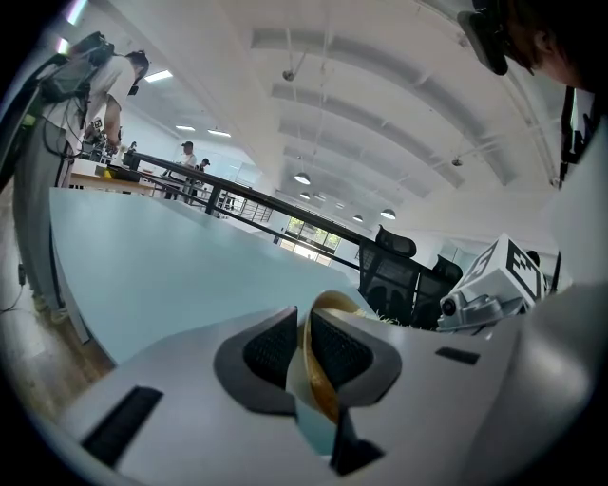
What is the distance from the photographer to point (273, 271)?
462 millimetres

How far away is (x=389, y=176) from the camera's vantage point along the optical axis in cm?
413.4

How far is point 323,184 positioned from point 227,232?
622.4 cm

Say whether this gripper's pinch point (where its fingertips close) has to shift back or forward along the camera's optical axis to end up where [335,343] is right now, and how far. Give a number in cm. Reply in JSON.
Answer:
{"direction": "back", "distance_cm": 3.3}

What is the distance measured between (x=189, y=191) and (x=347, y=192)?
5.688 m

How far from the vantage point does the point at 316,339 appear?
9.5 centimetres

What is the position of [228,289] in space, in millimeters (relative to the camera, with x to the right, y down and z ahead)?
(-159, 107, 276)

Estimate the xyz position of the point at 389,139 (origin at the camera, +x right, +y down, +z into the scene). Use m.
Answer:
(2.172, -2.542, 2.850)

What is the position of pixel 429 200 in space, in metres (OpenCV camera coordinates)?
(4.474, -1.389, 4.031)

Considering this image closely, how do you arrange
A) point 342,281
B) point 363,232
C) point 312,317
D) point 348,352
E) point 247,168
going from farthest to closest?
1. point 363,232
2. point 247,168
3. point 342,281
4. point 312,317
5. point 348,352

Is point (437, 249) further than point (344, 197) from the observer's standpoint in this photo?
No

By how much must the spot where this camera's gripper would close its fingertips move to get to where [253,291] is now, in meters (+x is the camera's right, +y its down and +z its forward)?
(-0.123, 0.066, 0.199)

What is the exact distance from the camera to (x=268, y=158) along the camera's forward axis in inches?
187.64

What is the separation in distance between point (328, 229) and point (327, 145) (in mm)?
4268

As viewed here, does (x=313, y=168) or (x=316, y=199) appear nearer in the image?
(x=313, y=168)

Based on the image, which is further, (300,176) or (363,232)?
(363,232)

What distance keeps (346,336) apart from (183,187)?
3.321 meters

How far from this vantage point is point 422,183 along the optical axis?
365.8 centimetres

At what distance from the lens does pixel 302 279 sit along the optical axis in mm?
499

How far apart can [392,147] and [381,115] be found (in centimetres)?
100.7

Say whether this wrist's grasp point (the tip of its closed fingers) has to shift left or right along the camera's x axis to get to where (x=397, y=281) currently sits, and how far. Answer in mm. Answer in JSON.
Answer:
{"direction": "right", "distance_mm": 595}

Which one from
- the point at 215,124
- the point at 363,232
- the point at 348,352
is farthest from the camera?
the point at 363,232

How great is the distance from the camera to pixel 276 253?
0.669 meters

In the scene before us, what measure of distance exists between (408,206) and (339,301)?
21.486 ft

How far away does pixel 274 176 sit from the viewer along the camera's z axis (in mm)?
6117

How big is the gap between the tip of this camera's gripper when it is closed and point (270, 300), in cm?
22.8

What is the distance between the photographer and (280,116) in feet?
10.954
